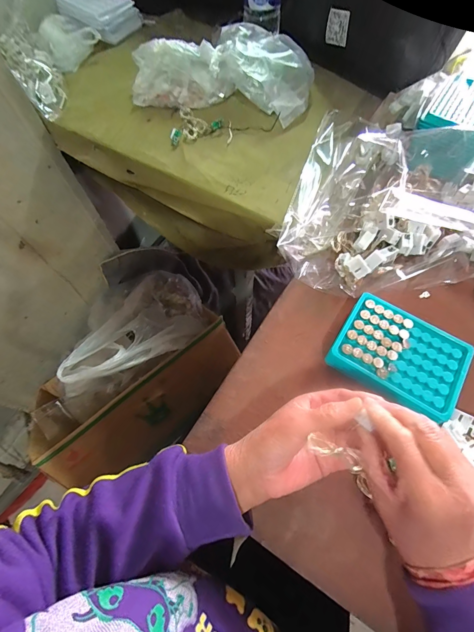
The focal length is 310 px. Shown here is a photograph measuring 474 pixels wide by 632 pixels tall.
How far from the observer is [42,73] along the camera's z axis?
0.565 m

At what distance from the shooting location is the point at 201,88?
0.539 meters

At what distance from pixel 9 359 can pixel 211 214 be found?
551 mm

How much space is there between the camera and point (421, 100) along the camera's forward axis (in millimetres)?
540

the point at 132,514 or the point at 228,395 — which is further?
the point at 228,395

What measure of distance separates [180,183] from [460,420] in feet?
1.517

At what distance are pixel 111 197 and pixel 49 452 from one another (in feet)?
2.574

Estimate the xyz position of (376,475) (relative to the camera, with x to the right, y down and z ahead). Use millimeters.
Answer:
(107, 123, 238)

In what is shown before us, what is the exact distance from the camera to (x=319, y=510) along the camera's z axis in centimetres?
30.2

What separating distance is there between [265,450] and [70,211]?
0.644 metres

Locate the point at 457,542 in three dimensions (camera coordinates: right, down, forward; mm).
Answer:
(143, 147, 202)

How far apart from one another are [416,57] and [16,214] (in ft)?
2.292

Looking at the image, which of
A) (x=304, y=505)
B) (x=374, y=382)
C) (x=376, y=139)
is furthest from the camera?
(x=376, y=139)

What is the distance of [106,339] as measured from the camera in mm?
523

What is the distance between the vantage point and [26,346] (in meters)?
0.689

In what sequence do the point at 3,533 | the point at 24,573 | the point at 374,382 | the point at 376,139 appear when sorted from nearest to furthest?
1. the point at 24,573
2. the point at 3,533
3. the point at 374,382
4. the point at 376,139

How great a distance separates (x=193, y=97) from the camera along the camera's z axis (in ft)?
1.776

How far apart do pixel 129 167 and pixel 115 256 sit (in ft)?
1.131

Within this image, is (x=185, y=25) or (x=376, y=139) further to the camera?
(x=185, y=25)

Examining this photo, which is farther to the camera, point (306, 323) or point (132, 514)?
point (306, 323)

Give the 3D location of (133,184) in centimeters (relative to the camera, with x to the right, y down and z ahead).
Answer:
(-17.0, -21.7, 51.2)

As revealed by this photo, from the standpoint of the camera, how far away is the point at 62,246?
0.665m

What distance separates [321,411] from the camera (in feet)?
0.872
